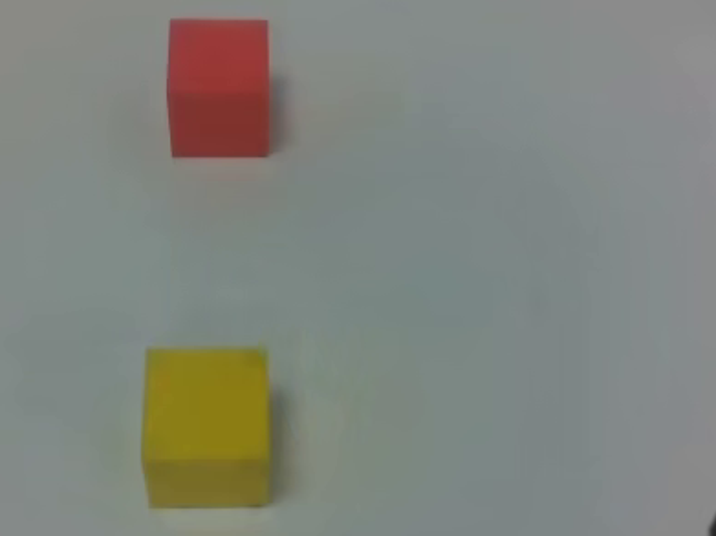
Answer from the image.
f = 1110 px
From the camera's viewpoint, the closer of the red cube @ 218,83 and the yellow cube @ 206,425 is the yellow cube.
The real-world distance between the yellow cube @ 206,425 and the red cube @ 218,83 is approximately 148 millimeters.
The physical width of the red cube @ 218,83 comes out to 39 millimeters.
